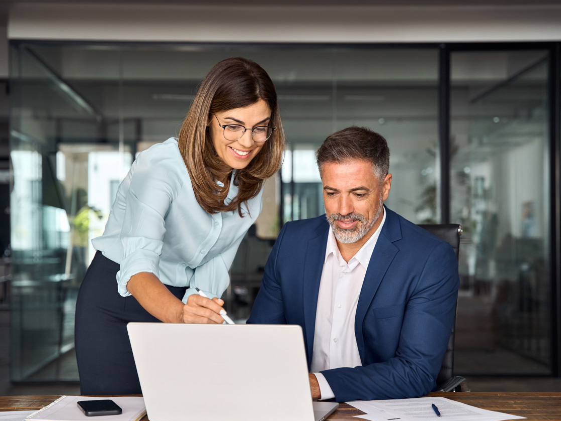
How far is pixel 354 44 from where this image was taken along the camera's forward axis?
472 cm

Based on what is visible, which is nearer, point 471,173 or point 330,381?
point 330,381

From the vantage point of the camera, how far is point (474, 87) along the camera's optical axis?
4.90 metres

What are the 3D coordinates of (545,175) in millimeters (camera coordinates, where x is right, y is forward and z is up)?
(2222, 4914, 293)

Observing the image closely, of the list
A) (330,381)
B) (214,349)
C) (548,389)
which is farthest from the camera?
(548,389)

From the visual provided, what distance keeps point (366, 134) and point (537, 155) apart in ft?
11.9

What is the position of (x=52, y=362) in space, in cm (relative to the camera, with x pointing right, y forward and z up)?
(-184, 458, -123)

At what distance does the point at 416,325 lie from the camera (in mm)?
1594

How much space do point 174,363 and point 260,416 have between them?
197 mm

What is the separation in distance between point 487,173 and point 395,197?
2.74 feet

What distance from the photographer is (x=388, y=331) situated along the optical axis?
1.68 metres

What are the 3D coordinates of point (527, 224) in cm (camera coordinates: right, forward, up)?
(208, 493, -12)

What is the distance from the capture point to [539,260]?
495cm

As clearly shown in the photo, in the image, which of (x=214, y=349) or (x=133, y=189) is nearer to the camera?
(x=214, y=349)

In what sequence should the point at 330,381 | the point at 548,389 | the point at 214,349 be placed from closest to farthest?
the point at 214,349
the point at 330,381
the point at 548,389

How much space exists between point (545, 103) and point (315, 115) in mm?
1956

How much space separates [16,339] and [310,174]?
2698 millimetres

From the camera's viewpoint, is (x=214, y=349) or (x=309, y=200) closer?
(x=214, y=349)

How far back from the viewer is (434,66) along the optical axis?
4828mm

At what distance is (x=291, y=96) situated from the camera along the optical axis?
15.7 feet

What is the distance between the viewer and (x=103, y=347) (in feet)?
5.40

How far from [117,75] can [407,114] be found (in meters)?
2.41

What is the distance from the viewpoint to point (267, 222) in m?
4.75
